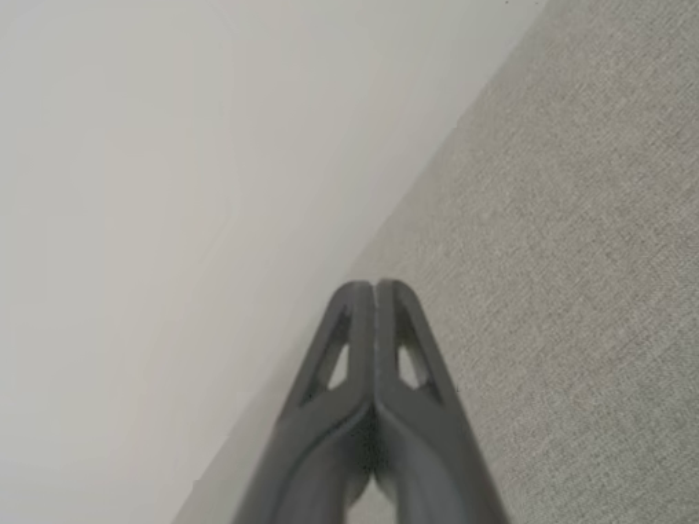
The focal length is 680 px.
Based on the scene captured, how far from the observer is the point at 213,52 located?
1.949 ft

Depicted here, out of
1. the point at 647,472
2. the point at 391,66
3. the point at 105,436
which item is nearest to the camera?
the point at 647,472

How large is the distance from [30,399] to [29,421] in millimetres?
31

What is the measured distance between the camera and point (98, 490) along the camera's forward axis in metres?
0.846

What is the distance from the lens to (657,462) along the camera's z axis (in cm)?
19.8

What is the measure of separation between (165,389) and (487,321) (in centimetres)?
55.7

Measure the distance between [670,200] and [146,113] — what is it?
1.668 ft

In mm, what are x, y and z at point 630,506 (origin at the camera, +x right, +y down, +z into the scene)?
(80, 69, 201)

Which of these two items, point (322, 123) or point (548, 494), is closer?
point (548, 494)

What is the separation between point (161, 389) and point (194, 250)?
17.7cm

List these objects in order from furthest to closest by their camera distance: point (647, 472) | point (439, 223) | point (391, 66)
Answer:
point (391, 66), point (439, 223), point (647, 472)

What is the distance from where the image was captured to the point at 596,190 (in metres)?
0.258

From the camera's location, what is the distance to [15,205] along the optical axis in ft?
2.121

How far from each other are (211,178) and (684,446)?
0.542 metres

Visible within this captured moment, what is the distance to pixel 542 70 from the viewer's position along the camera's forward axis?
1.118ft

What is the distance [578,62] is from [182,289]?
1.655ft

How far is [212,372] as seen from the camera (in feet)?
2.506

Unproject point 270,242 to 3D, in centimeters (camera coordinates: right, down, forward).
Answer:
(-8.2, -2.0, 71.0)

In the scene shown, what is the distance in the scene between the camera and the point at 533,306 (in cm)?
26.8

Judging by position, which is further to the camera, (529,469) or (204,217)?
(204,217)

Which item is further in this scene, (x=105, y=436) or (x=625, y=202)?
(x=105, y=436)

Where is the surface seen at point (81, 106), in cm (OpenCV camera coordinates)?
(-24.4, -14.1, 61.4)

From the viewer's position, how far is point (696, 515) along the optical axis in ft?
0.598
